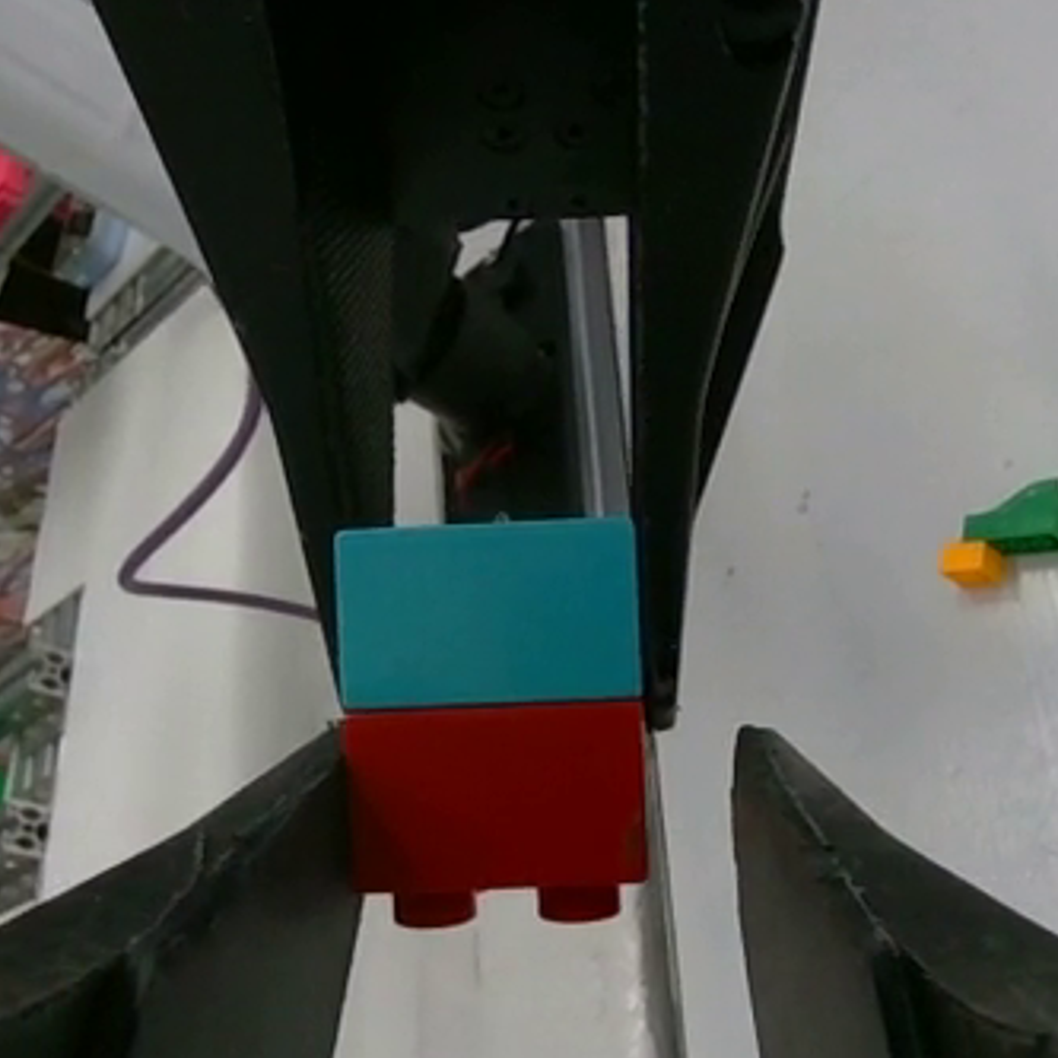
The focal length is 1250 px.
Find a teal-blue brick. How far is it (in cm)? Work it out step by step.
Position in the image: (500, 614)
Endpoints: (341, 620), (636, 607)
Size in the image = sqrt((636 - 341)^2 + (620 - 607)^2) = 295 px
Real size: about 3.1 cm
Depth = focal length * real size / size in the image = 1250 * 3.1 / 295 = 13.1 cm
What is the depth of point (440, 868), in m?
0.130
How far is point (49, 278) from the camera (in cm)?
158.4
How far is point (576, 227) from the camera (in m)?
0.639
